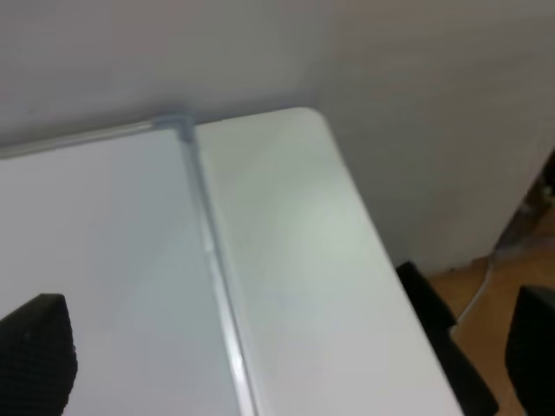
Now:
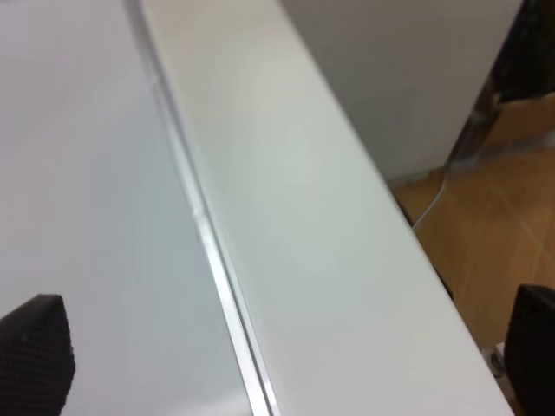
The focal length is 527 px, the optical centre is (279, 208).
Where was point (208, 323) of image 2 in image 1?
out of view
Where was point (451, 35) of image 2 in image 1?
[499, 144]
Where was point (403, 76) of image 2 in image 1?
[448, 180]
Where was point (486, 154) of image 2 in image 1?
[533, 243]
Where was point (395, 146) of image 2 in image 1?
[437, 240]
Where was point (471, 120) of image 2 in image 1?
[519, 212]
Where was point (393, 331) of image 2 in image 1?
out of view
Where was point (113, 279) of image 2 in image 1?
out of view
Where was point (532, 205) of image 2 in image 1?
out of view
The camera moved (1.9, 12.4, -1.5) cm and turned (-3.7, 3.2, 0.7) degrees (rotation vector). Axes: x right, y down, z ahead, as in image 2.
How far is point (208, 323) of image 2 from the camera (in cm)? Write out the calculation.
Same point in image 1: out of view, so can't triangulate
Depth ≈ 37.3 cm
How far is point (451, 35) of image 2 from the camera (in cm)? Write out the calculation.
Same point in image 1: (499, 144)
Lens distortion: small
Corrected for the turn = (499, 144) rotated by (3.7, -3.2, -0.7) degrees = (466, 108)
Shift in y = 108 - 35 = 73 px
Pixels from centre = 108 - 208 = -100 px
Depth = (focal length × move down - pixels from centre × move ahead) / shift = (527 × 12.4 - (-100) × (-1.5)) / 73 = (6534.8 - 150) / 73 = 6384.8 / 73 = 87.5 cm
